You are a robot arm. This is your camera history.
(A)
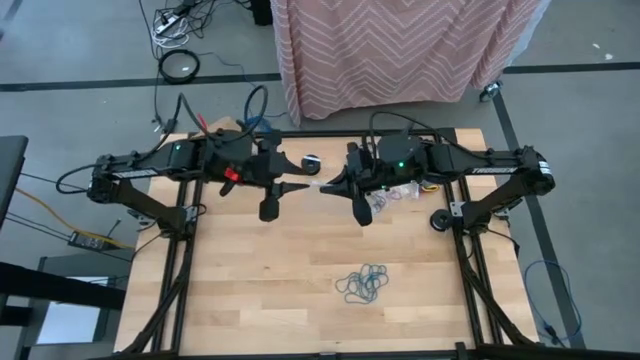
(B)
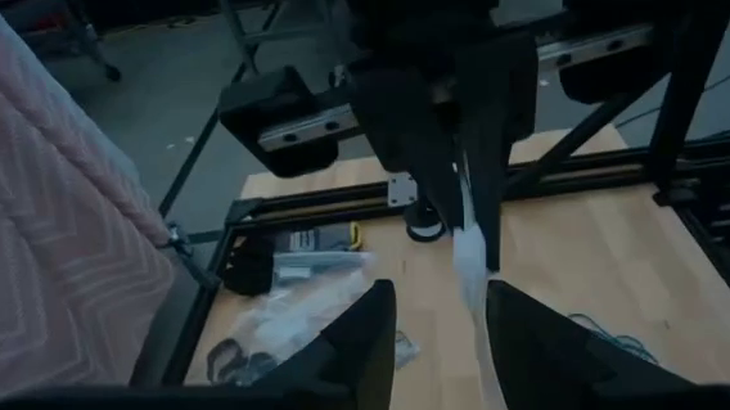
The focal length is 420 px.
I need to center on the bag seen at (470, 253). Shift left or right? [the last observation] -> right
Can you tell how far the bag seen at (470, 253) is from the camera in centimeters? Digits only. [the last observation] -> 13.9
